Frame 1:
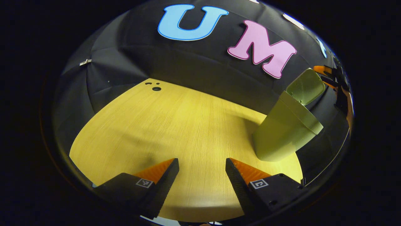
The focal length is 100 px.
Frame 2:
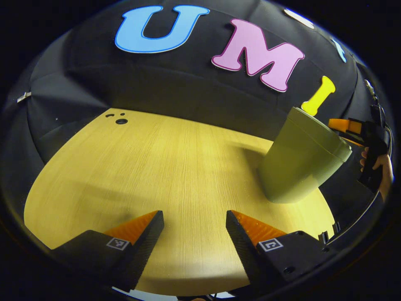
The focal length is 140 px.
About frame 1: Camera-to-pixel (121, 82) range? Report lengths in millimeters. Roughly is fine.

512

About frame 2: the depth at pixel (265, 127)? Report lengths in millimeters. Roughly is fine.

630

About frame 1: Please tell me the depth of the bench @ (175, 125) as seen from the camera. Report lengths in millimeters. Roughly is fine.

375

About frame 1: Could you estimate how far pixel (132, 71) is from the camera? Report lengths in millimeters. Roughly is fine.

512

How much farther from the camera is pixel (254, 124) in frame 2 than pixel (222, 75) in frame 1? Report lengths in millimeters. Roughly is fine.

116

